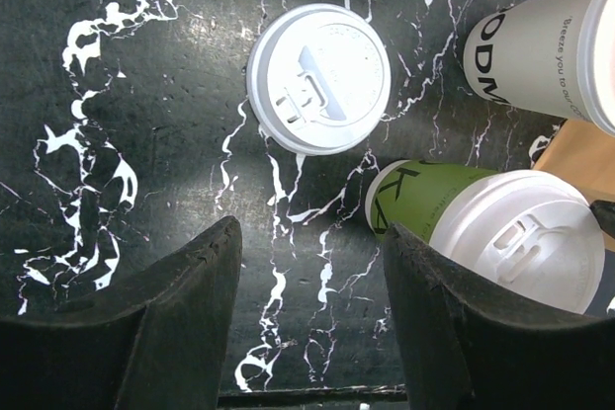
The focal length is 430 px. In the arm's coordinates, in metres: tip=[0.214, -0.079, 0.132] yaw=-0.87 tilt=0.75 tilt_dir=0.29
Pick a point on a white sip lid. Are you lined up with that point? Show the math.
White sip lid: pixel (317, 69)
Spot straight below the gripper: (245, 169)
Offset right in the picture ≈ 0.041 m
Offset up in the picture ≈ 0.058 m
Picture right, in the arm's axes = (cos(yaw), sin(yaw)) = (cos(-0.87), sin(-0.87)) = (0.645, -0.764)
Picture up, in the arm's axes = (-sin(yaw), cos(yaw)) = (0.764, 0.645)
Move = offset right × picture right + offset up × picture up = 0.041 × (0.645, -0.764) + 0.058 × (0.764, 0.645) = (0.071, 0.006) m
Target = tip + move = (0.214, -0.079) + (0.071, 0.006) = (0.285, -0.073) m
Distance to move = √(0.071² + 0.006²) = 0.071 m
Lined up (within 0.02 m)? 0.071 ≥ 0.02, so no
